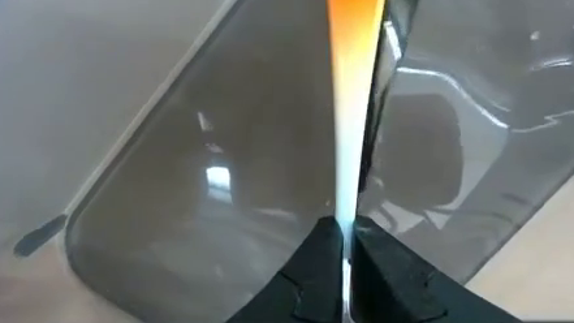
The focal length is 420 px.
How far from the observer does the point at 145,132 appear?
13.5 centimetres

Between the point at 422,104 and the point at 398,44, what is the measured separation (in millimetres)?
20

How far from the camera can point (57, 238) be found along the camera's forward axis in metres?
0.143

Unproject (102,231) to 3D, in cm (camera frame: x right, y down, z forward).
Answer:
(-6.0, 2.3, 14.2)

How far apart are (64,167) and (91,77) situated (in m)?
0.030

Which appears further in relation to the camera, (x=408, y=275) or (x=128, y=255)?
(x=128, y=255)

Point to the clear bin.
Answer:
(523, 133)

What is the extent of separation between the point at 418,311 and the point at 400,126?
0.275 feet

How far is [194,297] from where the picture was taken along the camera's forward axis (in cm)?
14.8

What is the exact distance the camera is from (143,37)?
5.06 inches

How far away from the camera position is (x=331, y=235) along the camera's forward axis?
9.1 cm

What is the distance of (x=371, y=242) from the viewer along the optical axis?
87mm

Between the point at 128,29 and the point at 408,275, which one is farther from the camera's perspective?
the point at 128,29

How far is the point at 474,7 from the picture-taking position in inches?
4.98

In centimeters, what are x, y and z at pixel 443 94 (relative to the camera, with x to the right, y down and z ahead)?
(5.0, -2.1, 13.3)

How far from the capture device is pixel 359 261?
0.088 m

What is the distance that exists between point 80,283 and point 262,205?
0.068 meters
